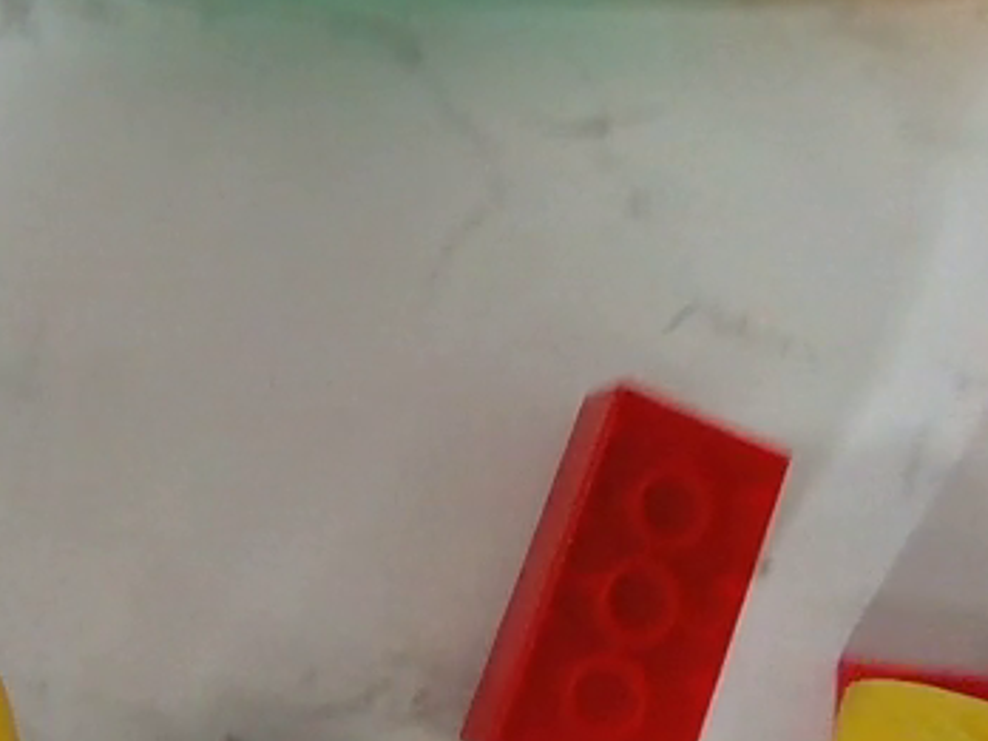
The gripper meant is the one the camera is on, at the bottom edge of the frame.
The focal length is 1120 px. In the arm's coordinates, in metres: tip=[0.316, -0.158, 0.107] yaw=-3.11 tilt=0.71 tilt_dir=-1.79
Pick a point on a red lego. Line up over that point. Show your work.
Red lego: at (608, 648)
Where the gripper would land: (307, 651)
Error right in the picture ≈ 0.045 m
Error up in the picture ≈ 0.002 m
Picture right, in the arm's axes = (cos(yaw), sin(yaw)) = (cos(-3.11), sin(-3.11)) = (-1.000, -0.032)
Picture up, in the arm's axes = (-sin(yaw), cos(yaw)) = (0.032, -1.000)
Move = error right × picture right + error up × picture up = 0.045 × (-1.000, -0.032) + 0.002 × (0.032, -1.000) = (-0.045, -0.003) m
New position = tip + move = (0.316, -0.158) + (-0.045, -0.003) = (0.271, -0.161) m
Length of the move = √((-0.045)² + (-0.003)²) = 0.045 m
Lined up before the move (within 0.02 m)? 0.045 ≥ 0.02, so no
